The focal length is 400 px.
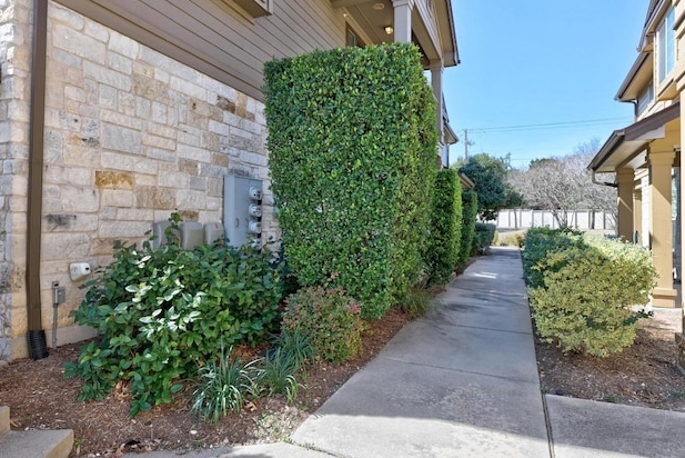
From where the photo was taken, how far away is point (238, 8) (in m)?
5.34

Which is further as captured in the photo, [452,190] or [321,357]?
[452,190]

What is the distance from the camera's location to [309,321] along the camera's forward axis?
142 inches

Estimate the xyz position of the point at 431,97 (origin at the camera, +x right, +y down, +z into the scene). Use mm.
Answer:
(1038, -1538, 4676)

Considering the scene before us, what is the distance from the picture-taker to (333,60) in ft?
13.6

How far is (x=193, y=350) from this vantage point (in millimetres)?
2937

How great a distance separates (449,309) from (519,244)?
15.4 meters

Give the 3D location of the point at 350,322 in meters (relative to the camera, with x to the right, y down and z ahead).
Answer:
(0.07, 0.87, 3.71)

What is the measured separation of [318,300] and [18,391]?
2.25m

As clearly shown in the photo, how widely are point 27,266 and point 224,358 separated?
1.76m

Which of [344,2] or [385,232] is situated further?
[344,2]

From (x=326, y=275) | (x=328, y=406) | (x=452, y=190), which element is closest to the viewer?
(x=328, y=406)

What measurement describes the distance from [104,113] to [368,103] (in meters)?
2.52

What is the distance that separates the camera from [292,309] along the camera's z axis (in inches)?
147

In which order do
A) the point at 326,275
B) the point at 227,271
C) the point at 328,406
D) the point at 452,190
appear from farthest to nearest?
the point at 452,190 → the point at 326,275 → the point at 227,271 → the point at 328,406

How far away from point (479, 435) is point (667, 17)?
10.3 metres

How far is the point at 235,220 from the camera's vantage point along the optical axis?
5.30m

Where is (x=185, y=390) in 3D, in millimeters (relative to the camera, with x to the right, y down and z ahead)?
(-1147, 1184, 2944)

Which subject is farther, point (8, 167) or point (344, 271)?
point (344, 271)

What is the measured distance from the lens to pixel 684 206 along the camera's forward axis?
3.70 metres

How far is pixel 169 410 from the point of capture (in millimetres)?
2755

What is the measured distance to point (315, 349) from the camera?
11.7 feet

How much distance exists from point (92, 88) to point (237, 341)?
2.67 metres
